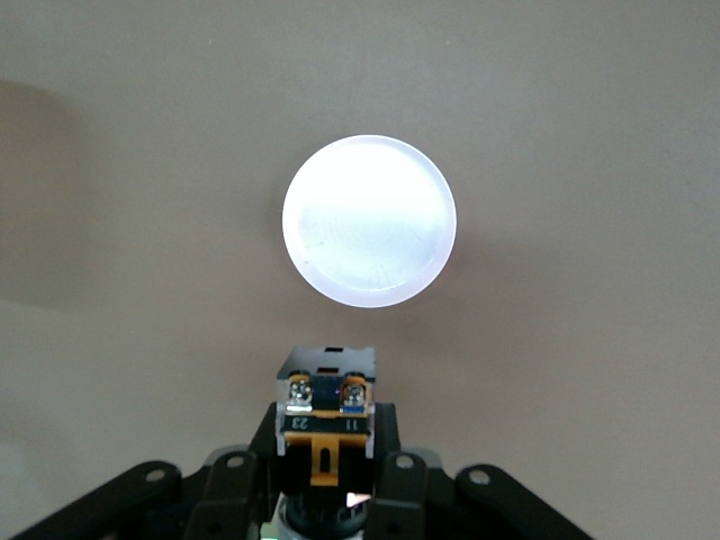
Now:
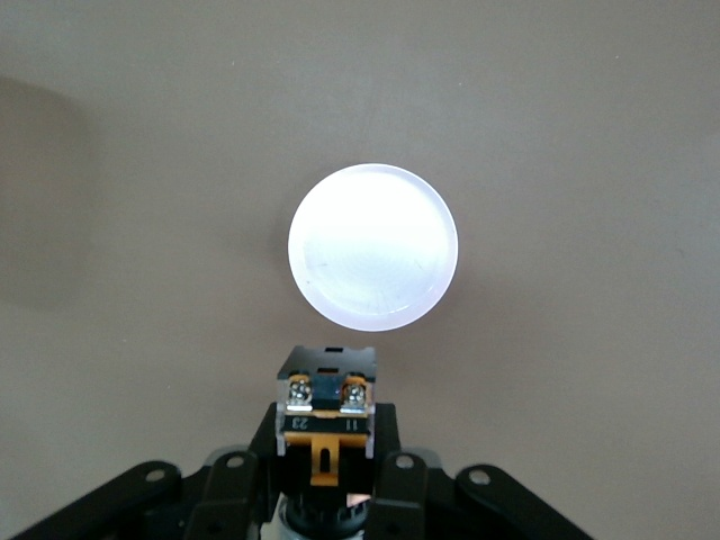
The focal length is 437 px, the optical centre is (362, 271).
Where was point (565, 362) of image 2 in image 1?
[575, 327]
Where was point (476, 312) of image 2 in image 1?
[479, 281]
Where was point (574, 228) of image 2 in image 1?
[577, 188]
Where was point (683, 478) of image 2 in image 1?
[703, 438]
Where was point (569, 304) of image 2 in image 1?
[576, 267]
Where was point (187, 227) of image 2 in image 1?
[181, 214]
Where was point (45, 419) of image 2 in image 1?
[64, 410]
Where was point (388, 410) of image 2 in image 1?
on the gripper
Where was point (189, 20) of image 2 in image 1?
out of view
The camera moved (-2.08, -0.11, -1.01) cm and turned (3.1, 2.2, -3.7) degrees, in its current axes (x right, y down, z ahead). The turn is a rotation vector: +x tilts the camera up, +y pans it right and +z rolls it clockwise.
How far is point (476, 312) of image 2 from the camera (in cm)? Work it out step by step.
Match in image 1: (479, 281)
Lens distortion: small
With the camera's turn undone = (479, 281) rotated by (-3.1, -2.2, 3.7) degrees = (460, 311)
Shift in x = 460 - 476 = -16 px
Pixels from centre = 460 - 362 = 98 px
Depth = (focal length * move right - pixels from centre * move ahead) / shift = (437 * (-2.08) - 98 * (-1.01)) / (-16) = (-908.96 - (-98.98)) / (-16) = -809.98 / (-16) = 50.6 cm
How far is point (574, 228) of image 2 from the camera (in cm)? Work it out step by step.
Match in image 1: (577, 188)
Lens distortion: small
With the camera's turn undone = (577, 188) rotated by (-3.1, -2.2, 3.7) degrees = (559, 227)
Shift in x = 559 - 574 = -15 px
Pixels from centre = 559 - 362 = 197 px
Depth = (focal length * move right - pixels from centre * move ahead) / shift = (437 * (-2.08) - 197 * (-1.01)) / (-15) = (-908.96 - (-198.97)) / (-15) = -709.99 / (-15) = 47.3 cm
